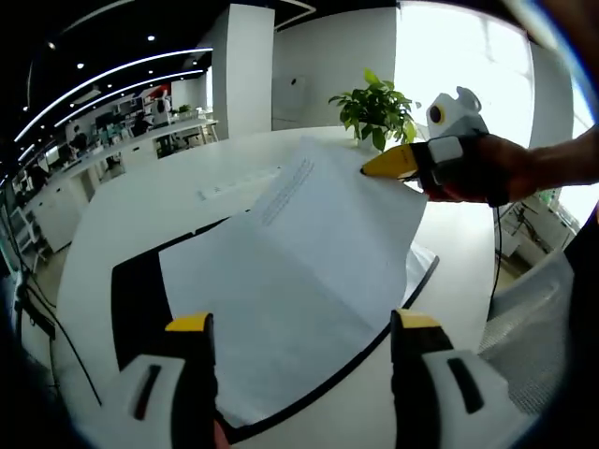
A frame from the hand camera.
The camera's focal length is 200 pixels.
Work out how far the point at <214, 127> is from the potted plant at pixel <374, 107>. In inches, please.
108.2 in
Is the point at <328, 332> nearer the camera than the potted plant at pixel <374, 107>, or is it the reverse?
The point at <328, 332>
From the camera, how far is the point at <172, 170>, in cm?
58.6 cm
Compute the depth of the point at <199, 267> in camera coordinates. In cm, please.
25.4 cm
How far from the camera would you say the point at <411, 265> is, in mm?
254 mm
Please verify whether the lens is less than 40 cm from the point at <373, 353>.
Yes
